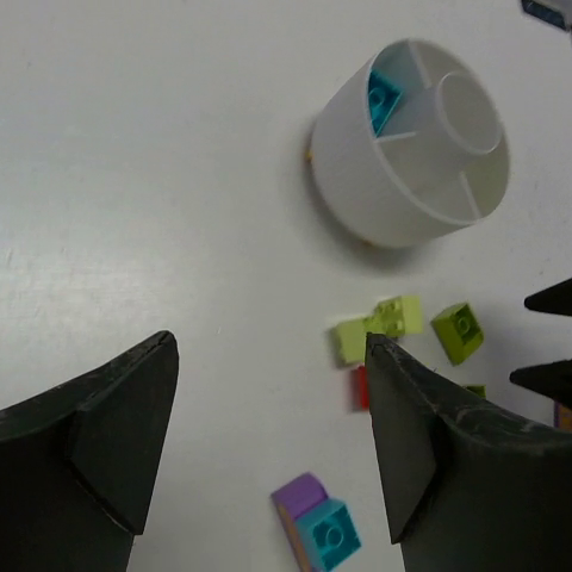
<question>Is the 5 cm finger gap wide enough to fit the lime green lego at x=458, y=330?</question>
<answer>Yes</answer>
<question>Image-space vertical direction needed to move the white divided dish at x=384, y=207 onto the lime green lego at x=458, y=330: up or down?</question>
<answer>down</answer>
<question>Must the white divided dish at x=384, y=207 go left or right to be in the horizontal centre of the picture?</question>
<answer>left</answer>
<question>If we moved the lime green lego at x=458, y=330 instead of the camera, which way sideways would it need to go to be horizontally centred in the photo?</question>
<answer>left</answer>
